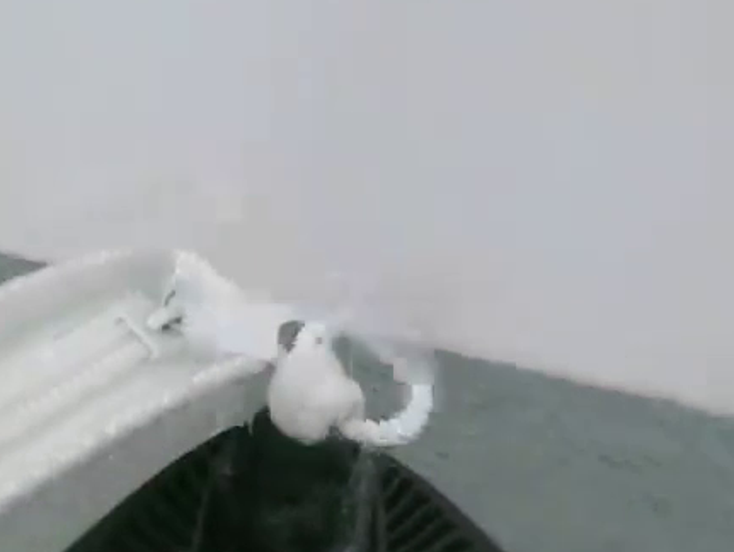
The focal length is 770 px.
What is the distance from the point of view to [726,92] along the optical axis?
332 millimetres

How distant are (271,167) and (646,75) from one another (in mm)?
174

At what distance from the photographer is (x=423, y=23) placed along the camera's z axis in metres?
0.34

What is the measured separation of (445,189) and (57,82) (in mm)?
194

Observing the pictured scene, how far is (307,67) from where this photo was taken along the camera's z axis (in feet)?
1.16

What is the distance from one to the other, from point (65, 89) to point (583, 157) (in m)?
0.25

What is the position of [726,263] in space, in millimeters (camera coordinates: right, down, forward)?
(171, -6, 374)

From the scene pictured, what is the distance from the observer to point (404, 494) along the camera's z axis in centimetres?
11.3

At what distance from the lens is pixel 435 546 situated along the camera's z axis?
0.10 m

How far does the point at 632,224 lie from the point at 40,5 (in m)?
0.29

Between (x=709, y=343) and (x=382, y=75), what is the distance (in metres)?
0.21

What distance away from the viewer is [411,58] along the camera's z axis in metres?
0.34

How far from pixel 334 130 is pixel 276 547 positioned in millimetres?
274

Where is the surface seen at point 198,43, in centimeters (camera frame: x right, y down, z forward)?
(-7.7, -10.6, 35.4)

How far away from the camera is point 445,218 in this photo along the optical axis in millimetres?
381

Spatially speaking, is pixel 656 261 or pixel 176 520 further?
pixel 656 261

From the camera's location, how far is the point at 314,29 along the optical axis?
0.34m

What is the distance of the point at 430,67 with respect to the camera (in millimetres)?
345

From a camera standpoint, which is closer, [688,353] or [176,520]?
[176,520]

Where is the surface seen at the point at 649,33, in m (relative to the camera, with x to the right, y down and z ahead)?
(0.117, -0.101, 0.329)
